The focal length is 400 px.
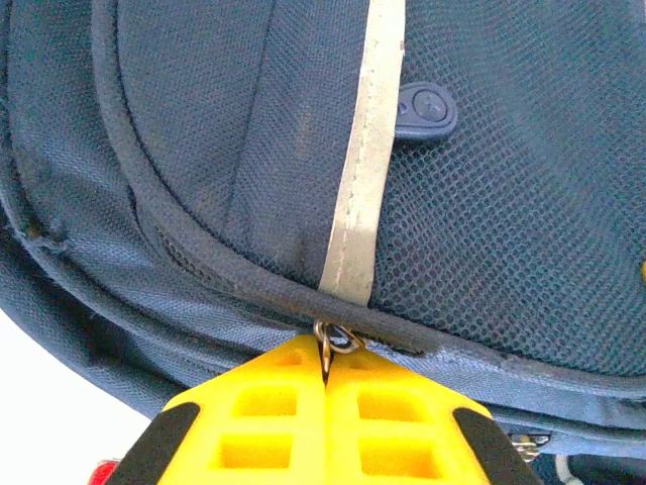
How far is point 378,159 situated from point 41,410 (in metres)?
0.19

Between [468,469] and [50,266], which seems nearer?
[468,469]

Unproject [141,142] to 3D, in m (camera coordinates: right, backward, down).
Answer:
(-0.041, -0.090, -0.022)

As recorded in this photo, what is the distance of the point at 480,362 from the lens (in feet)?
0.29

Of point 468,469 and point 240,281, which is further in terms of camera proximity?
point 240,281

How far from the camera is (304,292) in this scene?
0.273 feet

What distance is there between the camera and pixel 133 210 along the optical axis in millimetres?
96

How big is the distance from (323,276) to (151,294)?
48 mm

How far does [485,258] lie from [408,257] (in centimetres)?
2.2

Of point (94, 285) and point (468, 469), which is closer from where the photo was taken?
point (468, 469)

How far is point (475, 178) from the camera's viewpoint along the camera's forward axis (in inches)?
4.04

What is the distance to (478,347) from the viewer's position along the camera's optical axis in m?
0.09

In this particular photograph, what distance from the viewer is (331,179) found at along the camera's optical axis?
0.09 metres

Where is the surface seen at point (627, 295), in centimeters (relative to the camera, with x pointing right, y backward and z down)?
(8.3, -10.7, 1.5)

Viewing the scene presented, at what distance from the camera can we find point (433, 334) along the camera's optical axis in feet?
0.28

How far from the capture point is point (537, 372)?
0.09 meters

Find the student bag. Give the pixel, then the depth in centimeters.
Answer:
[202, 151], 9.3 centimeters
